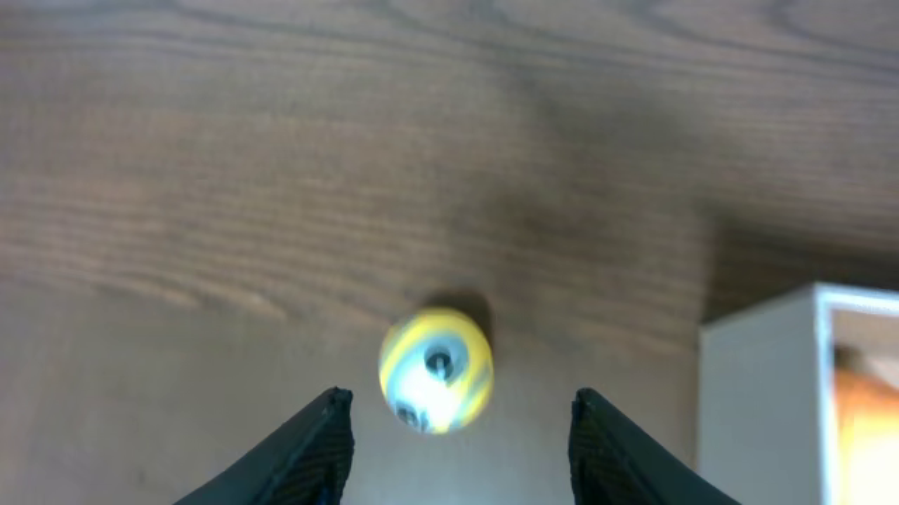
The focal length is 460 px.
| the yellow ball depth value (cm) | 21.2 |
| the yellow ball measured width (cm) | 5.4 |
